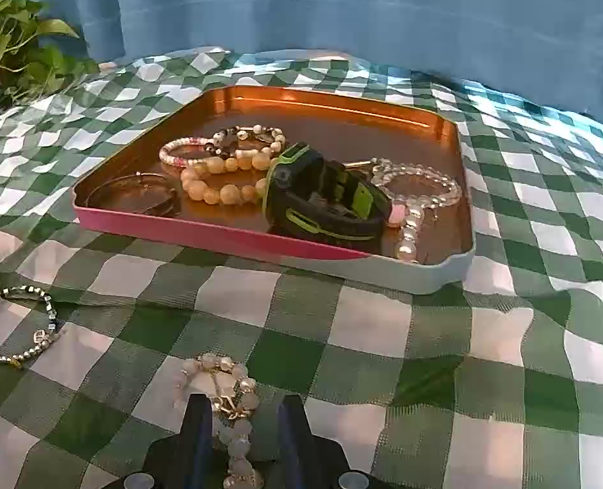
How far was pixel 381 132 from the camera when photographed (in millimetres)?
357

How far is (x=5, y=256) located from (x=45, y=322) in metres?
0.081

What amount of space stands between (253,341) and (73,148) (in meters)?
0.294

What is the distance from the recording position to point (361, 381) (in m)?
0.142

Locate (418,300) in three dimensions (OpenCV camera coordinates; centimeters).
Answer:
(5.3, 2.4, 17.3)

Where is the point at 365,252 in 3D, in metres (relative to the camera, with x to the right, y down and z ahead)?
(0.031, 0.003, 0.192)

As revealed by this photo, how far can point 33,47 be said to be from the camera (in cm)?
54.3

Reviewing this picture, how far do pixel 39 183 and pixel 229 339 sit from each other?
241 mm

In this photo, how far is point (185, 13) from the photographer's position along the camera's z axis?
575 mm

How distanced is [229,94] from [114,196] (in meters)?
0.208

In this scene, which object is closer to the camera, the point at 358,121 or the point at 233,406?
the point at 233,406

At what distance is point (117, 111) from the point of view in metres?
0.391

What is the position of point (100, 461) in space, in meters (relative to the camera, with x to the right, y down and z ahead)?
(-0.070, 0.075, 0.111)

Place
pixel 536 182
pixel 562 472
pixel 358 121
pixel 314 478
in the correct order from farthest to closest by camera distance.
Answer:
pixel 358 121 > pixel 536 182 > pixel 562 472 > pixel 314 478

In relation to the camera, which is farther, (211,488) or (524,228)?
(524,228)

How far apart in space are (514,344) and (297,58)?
0.553 meters

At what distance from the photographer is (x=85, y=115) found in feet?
1.350

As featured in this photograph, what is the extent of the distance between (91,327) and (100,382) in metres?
0.033

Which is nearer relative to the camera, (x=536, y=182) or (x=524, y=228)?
(x=524, y=228)

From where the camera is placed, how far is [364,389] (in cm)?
14.0

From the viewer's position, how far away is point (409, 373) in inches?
5.68

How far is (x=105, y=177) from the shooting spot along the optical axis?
26.5 cm

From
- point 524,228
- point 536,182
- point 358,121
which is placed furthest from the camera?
point 358,121
